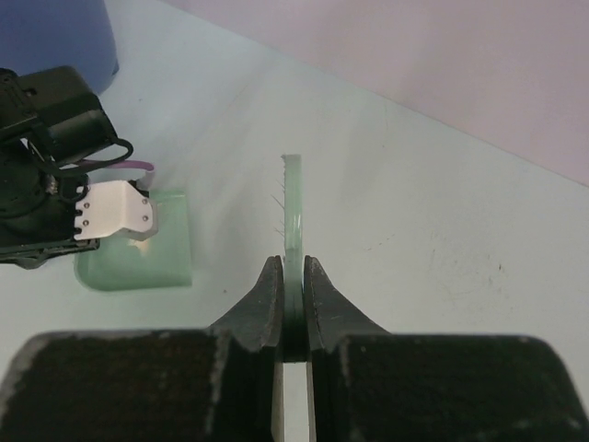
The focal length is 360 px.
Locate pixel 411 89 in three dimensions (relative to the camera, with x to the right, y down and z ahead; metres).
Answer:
(0.198, -0.233, 0.626)

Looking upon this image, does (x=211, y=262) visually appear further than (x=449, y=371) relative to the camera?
Yes

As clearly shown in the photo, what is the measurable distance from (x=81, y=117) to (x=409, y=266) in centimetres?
43.3

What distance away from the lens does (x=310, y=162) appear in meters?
0.58

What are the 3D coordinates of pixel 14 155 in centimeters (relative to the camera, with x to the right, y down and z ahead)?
(-22.5, -5.4, 28.2)

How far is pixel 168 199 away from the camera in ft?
1.69

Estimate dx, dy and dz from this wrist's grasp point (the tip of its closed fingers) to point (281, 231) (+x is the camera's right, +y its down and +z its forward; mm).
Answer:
(-24, -5, 367)

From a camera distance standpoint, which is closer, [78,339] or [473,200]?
[78,339]

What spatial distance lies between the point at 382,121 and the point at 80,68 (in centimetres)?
47.9

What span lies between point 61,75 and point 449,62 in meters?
0.53

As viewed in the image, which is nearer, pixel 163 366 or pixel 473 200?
pixel 163 366

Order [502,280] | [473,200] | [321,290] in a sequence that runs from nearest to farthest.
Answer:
[321,290] → [502,280] → [473,200]

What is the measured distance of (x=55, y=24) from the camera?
443mm

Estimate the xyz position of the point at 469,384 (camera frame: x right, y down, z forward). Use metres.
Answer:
(0.015, 0.014, 0.032)

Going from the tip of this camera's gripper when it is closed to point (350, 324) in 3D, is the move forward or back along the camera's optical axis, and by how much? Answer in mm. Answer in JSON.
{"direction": "back", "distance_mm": 69}

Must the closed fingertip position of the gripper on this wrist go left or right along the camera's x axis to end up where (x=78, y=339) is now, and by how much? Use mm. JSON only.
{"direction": "left", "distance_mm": 20}

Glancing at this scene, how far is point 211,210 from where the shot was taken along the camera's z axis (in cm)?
51.6

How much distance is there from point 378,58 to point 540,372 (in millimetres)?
653

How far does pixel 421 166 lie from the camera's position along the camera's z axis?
1.978ft

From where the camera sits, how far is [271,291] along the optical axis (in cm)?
10.4

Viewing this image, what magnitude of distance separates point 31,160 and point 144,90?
13.64 inches

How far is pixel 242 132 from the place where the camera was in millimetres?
584

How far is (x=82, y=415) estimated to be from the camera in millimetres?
31

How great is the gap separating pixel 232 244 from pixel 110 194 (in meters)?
0.18

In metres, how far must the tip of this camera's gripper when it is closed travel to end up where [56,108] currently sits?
0.25

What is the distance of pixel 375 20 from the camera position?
55.6 centimetres

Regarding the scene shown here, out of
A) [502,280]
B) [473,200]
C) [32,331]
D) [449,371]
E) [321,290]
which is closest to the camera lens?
[449,371]
